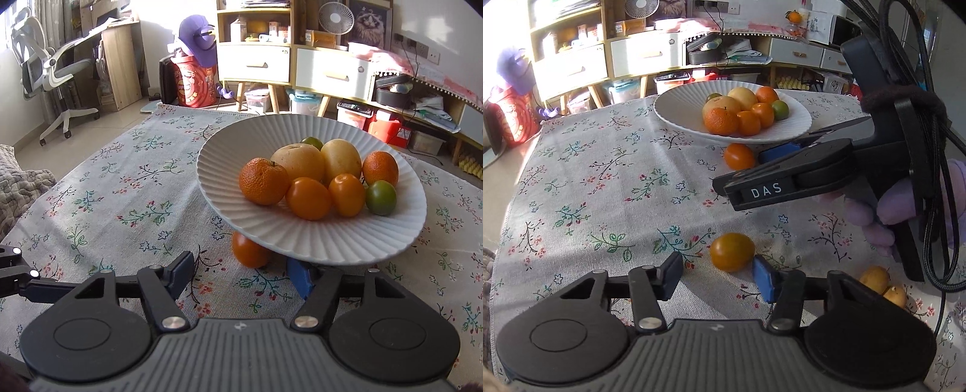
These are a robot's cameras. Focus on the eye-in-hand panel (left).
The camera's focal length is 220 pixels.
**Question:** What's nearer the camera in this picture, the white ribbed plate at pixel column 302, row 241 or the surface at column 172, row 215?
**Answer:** The white ribbed plate at pixel column 302, row 241

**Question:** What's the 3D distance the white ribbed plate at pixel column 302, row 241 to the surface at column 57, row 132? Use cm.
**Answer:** 210.4 cm

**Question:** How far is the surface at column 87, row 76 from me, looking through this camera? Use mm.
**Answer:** 1283 mm

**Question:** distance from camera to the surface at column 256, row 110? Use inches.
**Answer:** 46.4 in

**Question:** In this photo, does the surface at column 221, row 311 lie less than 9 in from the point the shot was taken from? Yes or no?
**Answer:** Yes

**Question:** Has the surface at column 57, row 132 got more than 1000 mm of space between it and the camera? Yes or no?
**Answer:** Yes

